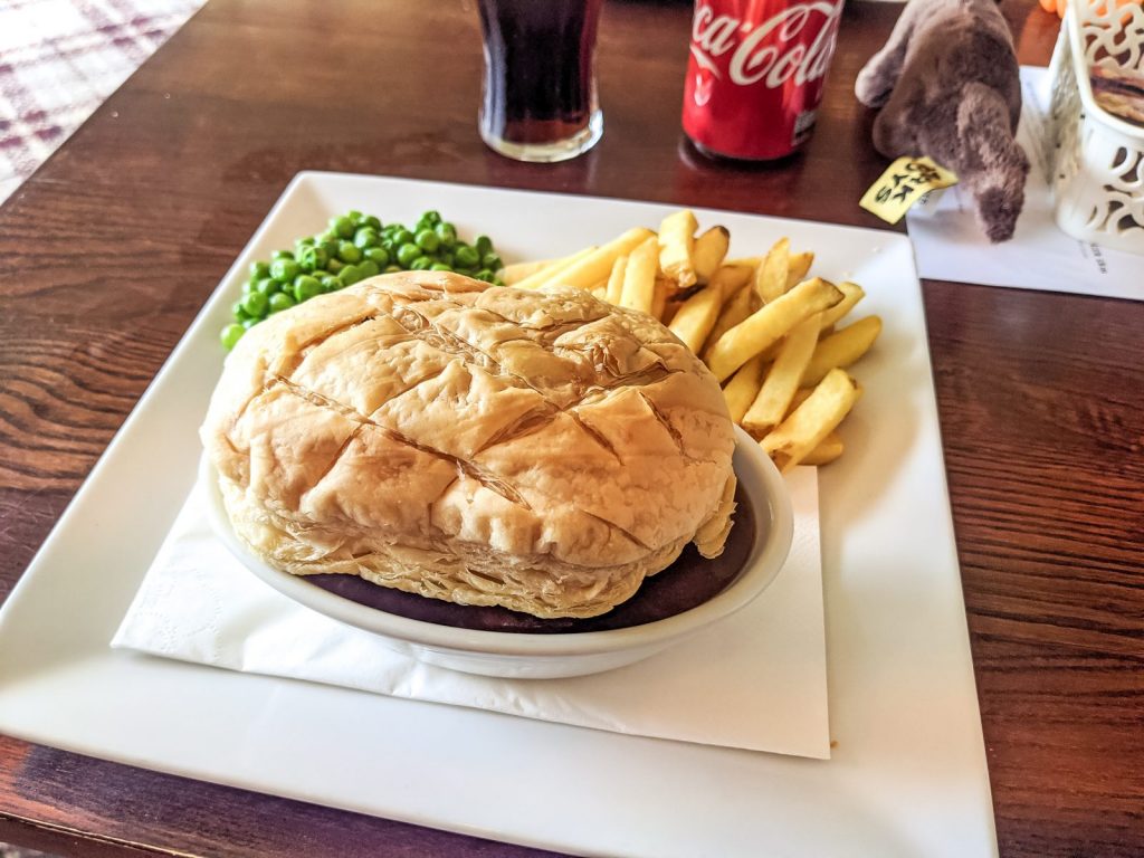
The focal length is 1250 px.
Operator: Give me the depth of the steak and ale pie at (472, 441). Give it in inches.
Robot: 13.4 in
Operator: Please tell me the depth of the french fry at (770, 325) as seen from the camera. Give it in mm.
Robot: 458 mm
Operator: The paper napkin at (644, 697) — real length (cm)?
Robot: 21.8 cm
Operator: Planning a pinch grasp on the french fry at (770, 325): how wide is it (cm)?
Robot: 1.3 cm
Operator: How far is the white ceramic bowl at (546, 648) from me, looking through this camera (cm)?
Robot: 35.1 cm
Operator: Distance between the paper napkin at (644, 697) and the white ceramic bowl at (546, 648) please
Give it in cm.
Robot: 5.0 cm
